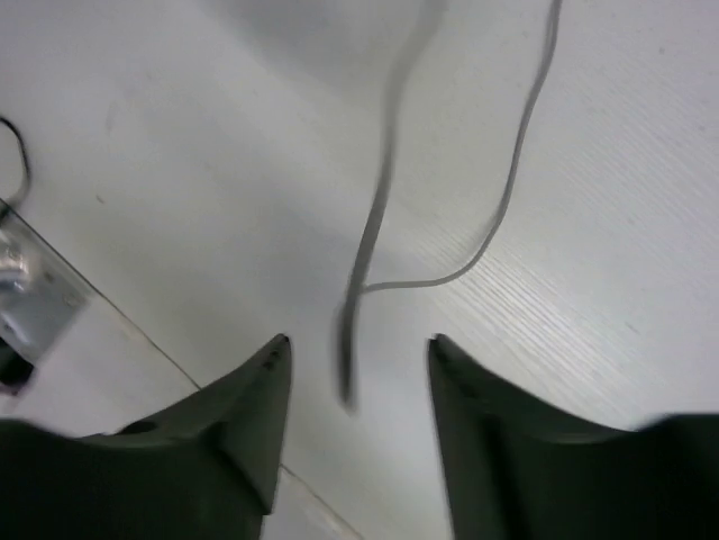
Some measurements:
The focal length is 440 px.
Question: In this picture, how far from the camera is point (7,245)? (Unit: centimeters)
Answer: I'd say 37.3 cm.

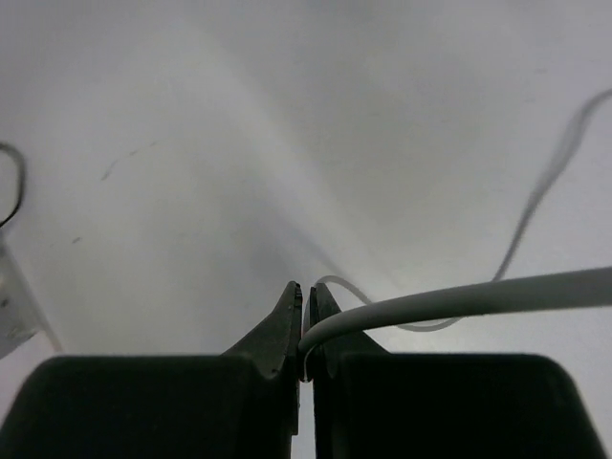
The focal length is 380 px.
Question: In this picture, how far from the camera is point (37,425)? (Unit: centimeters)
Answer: I'd say 3.0 cm.

